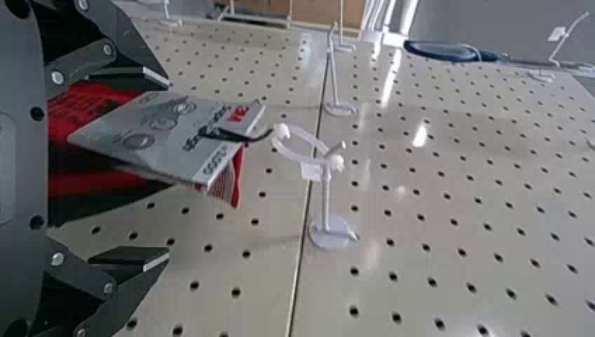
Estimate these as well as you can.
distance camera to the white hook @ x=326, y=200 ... 0.226 m
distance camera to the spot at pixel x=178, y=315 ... 0.196 m
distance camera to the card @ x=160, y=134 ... 0.174 m
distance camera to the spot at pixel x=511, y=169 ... 0.319 m
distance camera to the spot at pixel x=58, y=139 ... 0.162 m
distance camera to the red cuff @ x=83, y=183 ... 0.162 m
